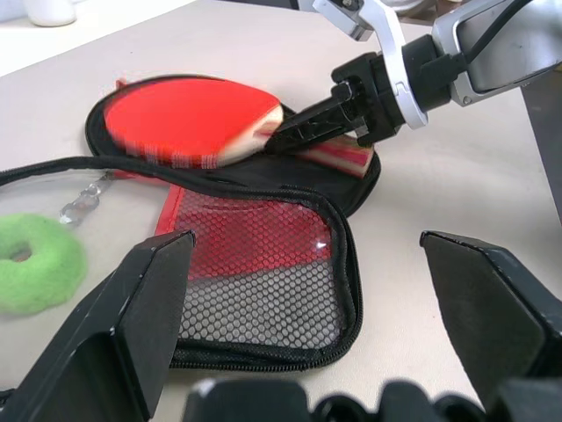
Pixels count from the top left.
<question>How far does the camera sit from point (207, 262), in centimetres? Round it.</question>
<answer>approximately 21 cm</answer>
<question>How far is point (389, 366) from me, looking through this camera, in centimetres? Round it.</question>
<answer>approximately 17 cm</answer>
<question>I want to know how far point (344, 163) is from the camera. (in centimetres) Round it.</question>
<answer>approximately 27 cm</answer>
<question>Give me the depth of point (265, 96). (in centimetres) Round it.</question>
<answer>approximately 35 cm</answer>
